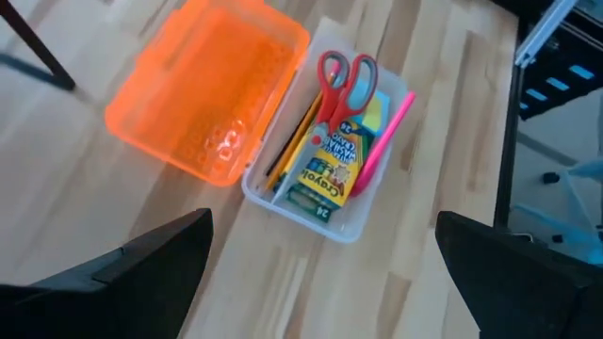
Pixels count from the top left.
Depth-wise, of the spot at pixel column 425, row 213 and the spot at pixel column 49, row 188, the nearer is the spot at pixel column 49, row 188.
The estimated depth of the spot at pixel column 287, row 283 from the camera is 12.4 in.
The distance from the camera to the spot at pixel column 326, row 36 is 16.2 in.
